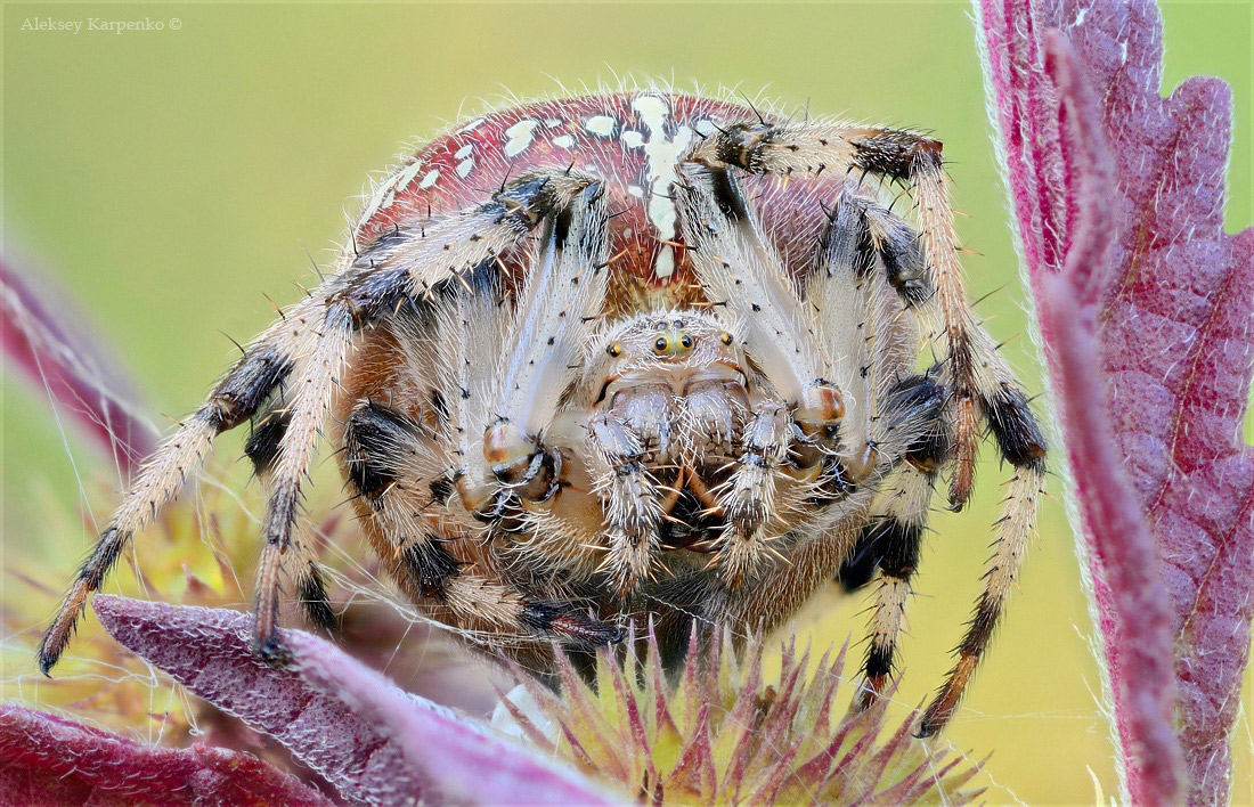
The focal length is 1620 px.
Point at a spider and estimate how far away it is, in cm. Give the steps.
Location: (626, 383)
Opposite edges: (152, 458), (994, 345)
Span in the image = √((994 − 152)² + (458 − 345)²) = 850 px
Actual span ≈ 1.9 cm
Depth = focal length × actual span / span in the image = 1620 × 1.9 / 850 = 3.6 cm
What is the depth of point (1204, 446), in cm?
3.2
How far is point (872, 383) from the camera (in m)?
0.036
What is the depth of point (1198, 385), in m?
0.032
